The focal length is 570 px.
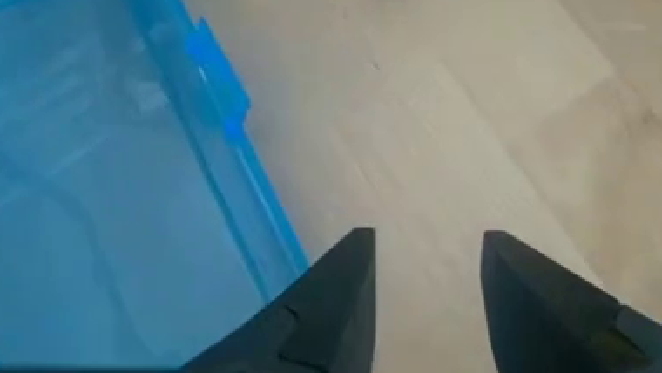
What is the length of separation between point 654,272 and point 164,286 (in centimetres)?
17.2

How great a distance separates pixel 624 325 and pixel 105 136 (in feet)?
0.718

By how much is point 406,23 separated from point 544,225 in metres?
0.092

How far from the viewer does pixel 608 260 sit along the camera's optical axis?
17.6cm

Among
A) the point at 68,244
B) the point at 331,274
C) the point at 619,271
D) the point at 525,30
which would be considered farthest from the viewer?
the point at 68,244

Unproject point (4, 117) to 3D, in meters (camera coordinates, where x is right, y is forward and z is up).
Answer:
(-0.141, 0.256, 0.030)

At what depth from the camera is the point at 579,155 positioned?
0.607 ft

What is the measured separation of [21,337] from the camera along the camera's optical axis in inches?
9.04

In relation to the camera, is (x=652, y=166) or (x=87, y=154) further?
(x=87, y=154)

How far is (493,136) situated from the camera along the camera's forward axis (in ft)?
0.639

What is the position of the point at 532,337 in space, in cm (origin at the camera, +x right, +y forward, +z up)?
(2.9, 7.8, -2.1)

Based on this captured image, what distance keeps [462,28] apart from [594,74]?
0.051 metres

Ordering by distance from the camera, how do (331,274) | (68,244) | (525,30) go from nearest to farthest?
1. (331,274)
2. (525,30)
3. (68,244)

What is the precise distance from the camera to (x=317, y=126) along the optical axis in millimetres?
214

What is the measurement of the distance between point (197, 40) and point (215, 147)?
0.043 meters

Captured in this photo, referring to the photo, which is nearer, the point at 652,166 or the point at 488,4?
the point at 652,166

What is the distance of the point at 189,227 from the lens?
0.721 feet

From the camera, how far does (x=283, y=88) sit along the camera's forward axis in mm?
222

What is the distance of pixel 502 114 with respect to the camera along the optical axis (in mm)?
195

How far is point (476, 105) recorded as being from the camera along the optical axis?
199 mm

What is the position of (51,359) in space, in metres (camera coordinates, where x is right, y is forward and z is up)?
(-0.106, 0.224, -0.066)

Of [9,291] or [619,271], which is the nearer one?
[619,271]

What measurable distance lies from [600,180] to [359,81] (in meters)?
0.094
